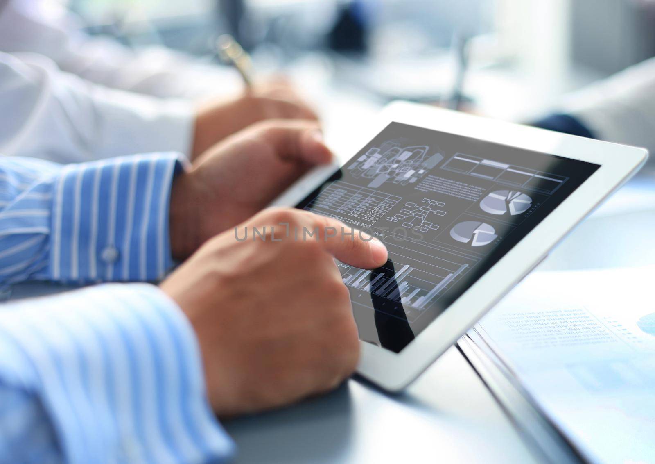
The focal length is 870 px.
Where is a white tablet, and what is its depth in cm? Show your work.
Location: (450, 221)
Opposite edges: (351, 289), (634, 147)
Apparent span = √((634 - 351)² + (289 - 147)²) = 317 px
Real span ≈ 17.5 cm
Distance from the camera = focal length · real span / apparent span = 870 · 17.5 / 317 = 48.0 cm
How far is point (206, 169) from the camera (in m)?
0.660
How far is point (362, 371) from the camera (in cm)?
43.1
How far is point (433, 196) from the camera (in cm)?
50.5
